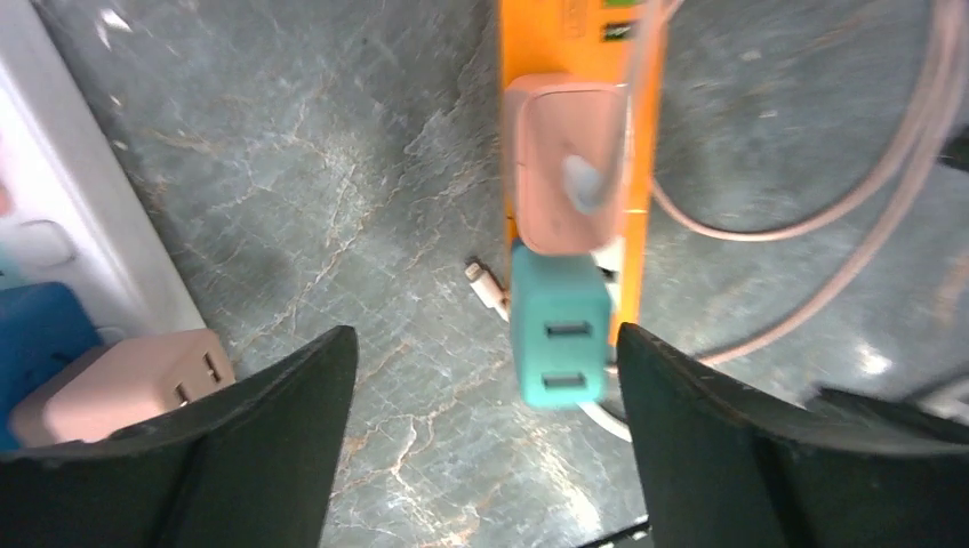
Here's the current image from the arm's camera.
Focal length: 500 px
The TCP must translate sideways to align with the teal plug at [560, 296], by 0.8 inches to the right.
